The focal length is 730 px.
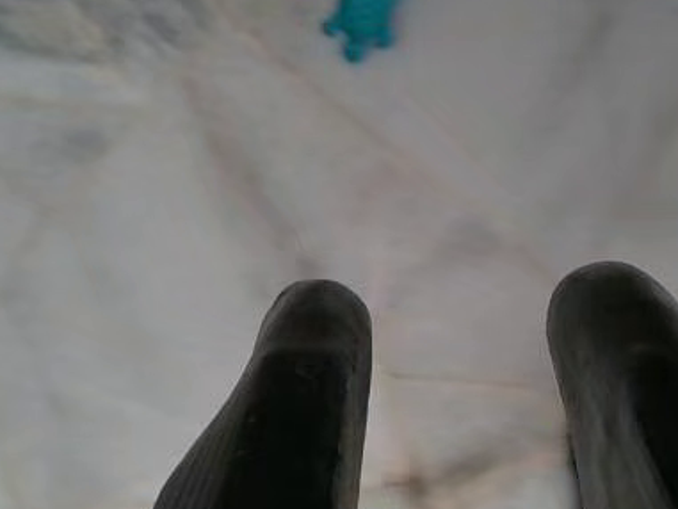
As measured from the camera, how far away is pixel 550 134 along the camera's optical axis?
0.64 meters

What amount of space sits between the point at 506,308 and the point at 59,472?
458 millimetres

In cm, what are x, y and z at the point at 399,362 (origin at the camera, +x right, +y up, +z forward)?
(5.4, -9.8, 65.3)

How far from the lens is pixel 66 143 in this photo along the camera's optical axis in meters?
0.75

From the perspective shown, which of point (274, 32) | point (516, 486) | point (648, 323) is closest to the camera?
point (648, 323)

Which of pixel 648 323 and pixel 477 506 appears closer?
pixel 648 323

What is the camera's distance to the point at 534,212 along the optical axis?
640 millimetres

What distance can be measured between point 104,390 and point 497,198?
1.357ft

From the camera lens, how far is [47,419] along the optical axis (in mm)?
733

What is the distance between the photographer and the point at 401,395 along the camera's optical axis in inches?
25.62

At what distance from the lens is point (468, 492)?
0.63 m

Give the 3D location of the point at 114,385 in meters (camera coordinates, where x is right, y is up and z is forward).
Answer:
(-0.213, -0.126, 0.714)

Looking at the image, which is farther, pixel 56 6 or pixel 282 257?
pixel 56 6

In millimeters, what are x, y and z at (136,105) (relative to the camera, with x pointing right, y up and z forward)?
(-194, 142, 726)

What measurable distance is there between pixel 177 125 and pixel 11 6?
239 millimetres

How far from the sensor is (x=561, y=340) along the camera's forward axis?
0.10 m

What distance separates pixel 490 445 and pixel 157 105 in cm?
44.5

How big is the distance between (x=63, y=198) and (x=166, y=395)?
0.723 feet

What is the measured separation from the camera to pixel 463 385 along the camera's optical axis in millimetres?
640

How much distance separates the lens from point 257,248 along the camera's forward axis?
0.69m

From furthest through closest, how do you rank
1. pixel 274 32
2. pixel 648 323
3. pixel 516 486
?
pixel 274 32
pixel 516 486
pixel 648 323

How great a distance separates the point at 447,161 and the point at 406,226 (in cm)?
7.0

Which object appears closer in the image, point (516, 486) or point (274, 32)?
point (516, 486)
